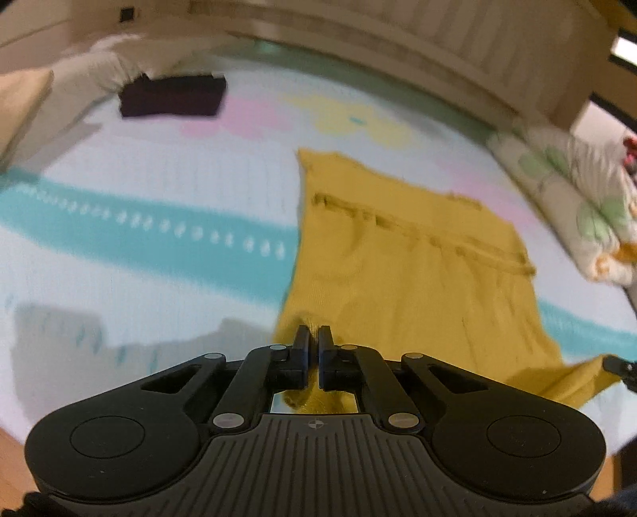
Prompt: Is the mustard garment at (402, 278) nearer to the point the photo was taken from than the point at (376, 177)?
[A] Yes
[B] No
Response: A

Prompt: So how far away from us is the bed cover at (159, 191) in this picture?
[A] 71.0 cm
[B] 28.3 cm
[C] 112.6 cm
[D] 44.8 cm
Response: B

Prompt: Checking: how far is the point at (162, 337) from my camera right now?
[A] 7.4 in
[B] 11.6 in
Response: A

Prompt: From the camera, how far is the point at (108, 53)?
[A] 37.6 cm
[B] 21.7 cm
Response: A

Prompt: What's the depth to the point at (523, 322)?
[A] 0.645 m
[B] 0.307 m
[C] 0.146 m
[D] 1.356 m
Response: B

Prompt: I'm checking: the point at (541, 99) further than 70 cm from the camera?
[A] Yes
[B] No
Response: A

